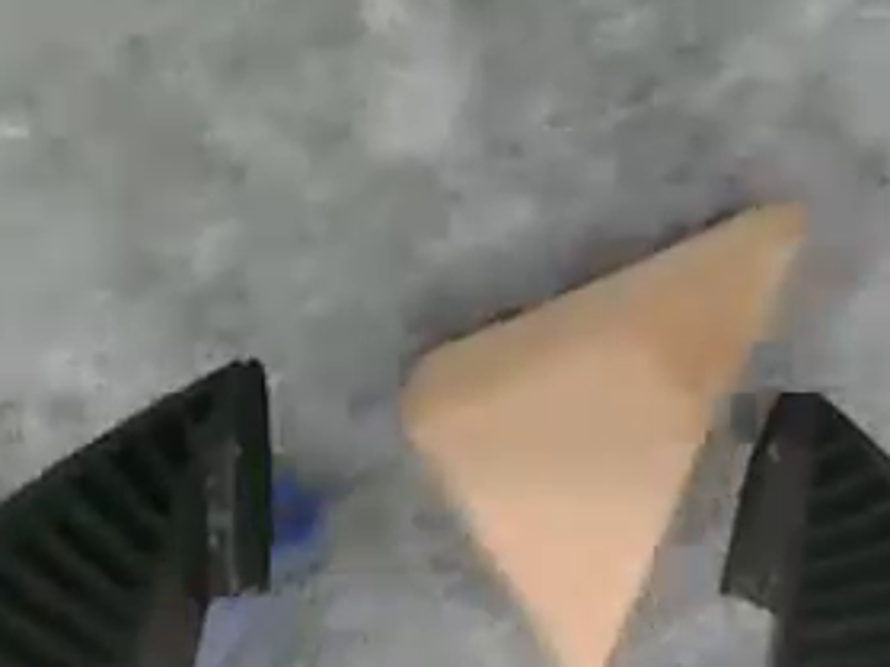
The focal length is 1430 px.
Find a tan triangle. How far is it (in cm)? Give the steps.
Pixel: (556, 419)
Opposite edges: (457, 340), (696, 453)
Apparent size = √((696 − 457)² + (453 − 340)²) = 264 px
Physical size ≈ 2.2 cm
Depth = focal length × physical size / apparent size = 1430 × 2.2 / 264 = 11.9 cm
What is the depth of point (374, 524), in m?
0.133
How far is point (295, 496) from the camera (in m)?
0.132
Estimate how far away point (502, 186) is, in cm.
11.9
